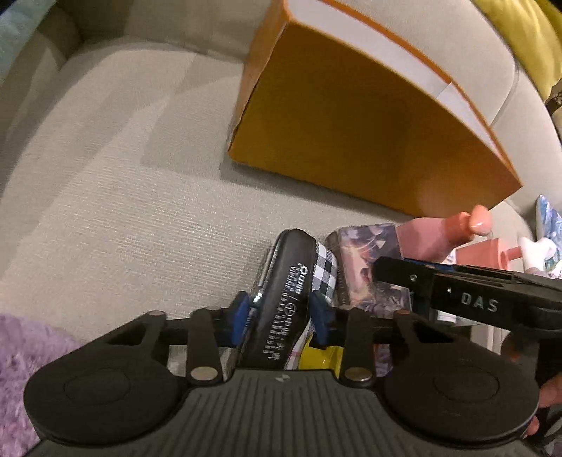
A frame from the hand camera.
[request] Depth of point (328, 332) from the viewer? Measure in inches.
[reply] Maybe 3.8in.
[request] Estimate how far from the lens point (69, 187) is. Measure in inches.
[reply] 6.9in, roughly.
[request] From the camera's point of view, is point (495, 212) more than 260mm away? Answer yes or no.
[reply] Yes.
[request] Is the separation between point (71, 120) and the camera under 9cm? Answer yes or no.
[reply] No.
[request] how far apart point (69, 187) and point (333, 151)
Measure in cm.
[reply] Best guess: 23.3cm.
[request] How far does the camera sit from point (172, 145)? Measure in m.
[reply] Estimated at 0.226m.
